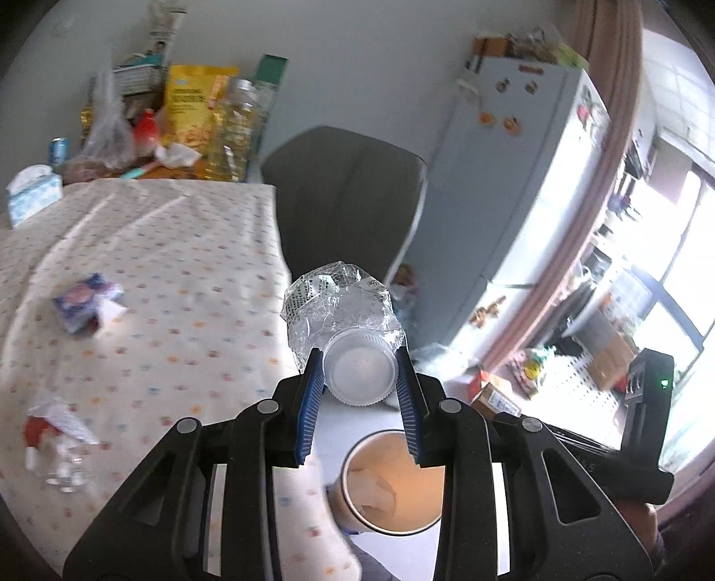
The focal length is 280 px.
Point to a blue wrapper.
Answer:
[85,302]

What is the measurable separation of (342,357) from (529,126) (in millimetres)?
983

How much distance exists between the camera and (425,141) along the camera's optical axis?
1.031 meters

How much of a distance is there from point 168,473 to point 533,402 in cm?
171.8

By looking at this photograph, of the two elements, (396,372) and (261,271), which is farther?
(261,271)

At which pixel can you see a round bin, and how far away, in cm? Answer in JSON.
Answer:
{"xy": [396, 483], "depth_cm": 59.3}

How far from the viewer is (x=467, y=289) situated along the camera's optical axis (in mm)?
982

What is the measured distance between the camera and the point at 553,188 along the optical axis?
0.712m

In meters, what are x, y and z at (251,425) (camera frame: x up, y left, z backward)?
(-0.038, 0.029, -0.065)

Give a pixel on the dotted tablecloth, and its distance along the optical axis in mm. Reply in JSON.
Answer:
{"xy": [170, 277], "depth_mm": 254}

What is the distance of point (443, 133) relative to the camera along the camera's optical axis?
1.021 metres

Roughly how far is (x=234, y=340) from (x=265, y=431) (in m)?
0.180

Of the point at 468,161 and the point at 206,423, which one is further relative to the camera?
the point at 468,161

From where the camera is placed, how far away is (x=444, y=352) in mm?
960

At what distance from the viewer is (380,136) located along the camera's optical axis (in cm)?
97.3

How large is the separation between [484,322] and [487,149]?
687 mm

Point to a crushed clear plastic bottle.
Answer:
(340, 309)

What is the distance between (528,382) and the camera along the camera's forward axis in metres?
1.280

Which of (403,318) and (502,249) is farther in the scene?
(403,318)

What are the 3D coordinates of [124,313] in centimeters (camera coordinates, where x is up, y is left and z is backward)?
(-2.6, 22.6, -19.4)

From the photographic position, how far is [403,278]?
122.7 centimetres
